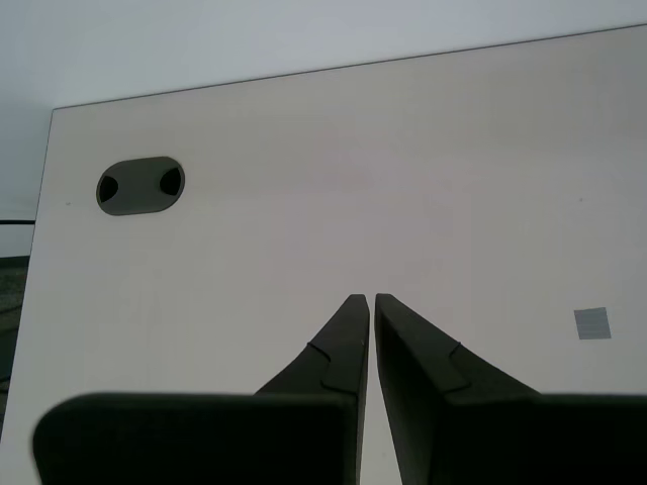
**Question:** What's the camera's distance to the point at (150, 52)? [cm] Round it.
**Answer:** 36 cm

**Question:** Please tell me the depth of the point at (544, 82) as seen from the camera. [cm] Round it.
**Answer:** 37 cm

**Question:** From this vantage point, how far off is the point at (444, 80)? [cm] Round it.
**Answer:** 38 cm

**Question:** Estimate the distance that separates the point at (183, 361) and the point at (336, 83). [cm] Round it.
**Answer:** 31 cm

